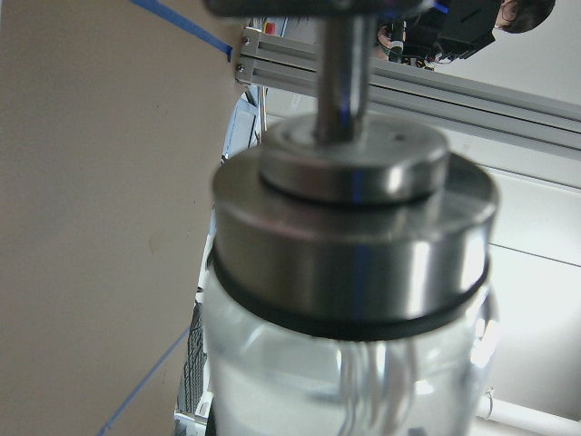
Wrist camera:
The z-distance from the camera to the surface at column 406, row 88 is 50.4 centimetres.
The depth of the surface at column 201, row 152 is 50.0 centimetres.
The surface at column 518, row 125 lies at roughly 49.8 centimetres from the camera.
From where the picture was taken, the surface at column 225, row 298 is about 30.9 centimetres away.
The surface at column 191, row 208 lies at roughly 51.5 centimetres from the camera.
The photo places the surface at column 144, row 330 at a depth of 46.6 centimetres.
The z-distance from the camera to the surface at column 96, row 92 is 27.4 centimetres.
